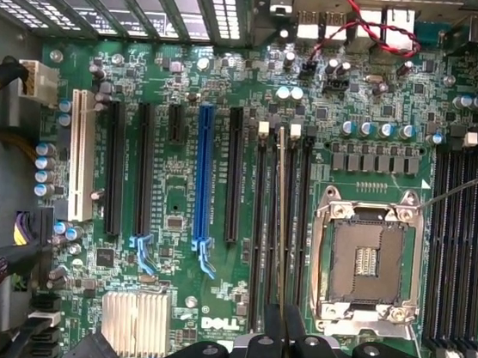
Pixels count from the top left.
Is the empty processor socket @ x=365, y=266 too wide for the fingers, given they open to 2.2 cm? yes
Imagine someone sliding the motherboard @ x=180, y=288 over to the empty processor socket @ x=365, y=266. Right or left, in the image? right
